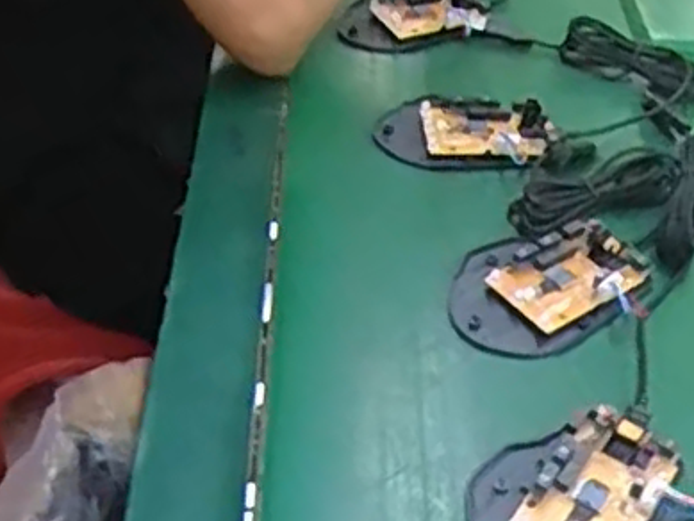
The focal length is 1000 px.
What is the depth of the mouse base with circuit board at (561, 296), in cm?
50.7
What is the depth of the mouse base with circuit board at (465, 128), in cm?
59.8
